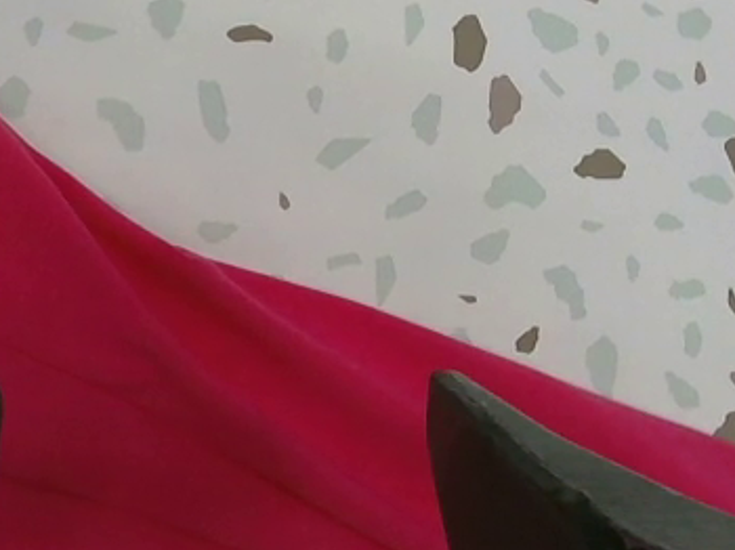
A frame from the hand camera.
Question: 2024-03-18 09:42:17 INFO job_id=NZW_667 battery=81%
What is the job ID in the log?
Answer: The job ID in the log is NZW_667.

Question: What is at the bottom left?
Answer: It is a piece of red cloth with soft folds.

Question: Robot, how far are your fingertips from the point at column 200, row 479? In cm, please. Reply in plain English.
Answer: 7.8 centimetres, roughly.

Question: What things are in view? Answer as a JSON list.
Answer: ["red cloth", "white surface with green and brown speckles", "dark gripper finger"]

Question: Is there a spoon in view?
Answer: No, there's no spoon.

